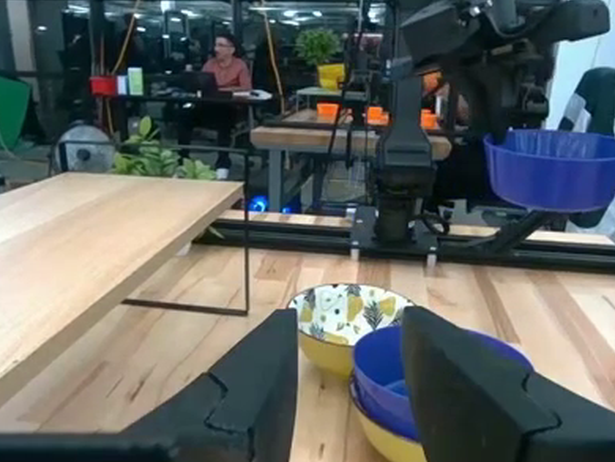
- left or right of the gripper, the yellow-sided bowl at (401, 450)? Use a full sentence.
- Horizontally, the yellow-sided bowl at (401, 450) is offset from the gripper to the right.
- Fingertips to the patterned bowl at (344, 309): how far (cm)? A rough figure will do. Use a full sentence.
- The patterned bowl at (344, 309) lies roughly 40 centimetres from the fingertips.
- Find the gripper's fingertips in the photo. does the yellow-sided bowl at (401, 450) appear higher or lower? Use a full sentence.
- In the photo, the yellow-sided bowl at (401, 450) appears lower than the gripper's fingertips.
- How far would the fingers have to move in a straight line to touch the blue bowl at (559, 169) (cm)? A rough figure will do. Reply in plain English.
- Straight-line range from the fingertips to the blue bowl at (559, 169): 35 centimetres.
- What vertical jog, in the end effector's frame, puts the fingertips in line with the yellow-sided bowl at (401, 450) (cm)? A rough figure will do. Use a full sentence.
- In the gripper's frame, the vertical correction needed to align with the yellow-sided bowl at (401, 450) is 17 centimetres down.
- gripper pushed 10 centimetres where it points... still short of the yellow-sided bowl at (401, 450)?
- yes
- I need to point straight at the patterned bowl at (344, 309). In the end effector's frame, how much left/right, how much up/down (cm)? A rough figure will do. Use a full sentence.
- Aligning the claw with the patterned bowl at (344, 309) in gripper coordinates takes 3 centimetres right and 18 centimetres down.
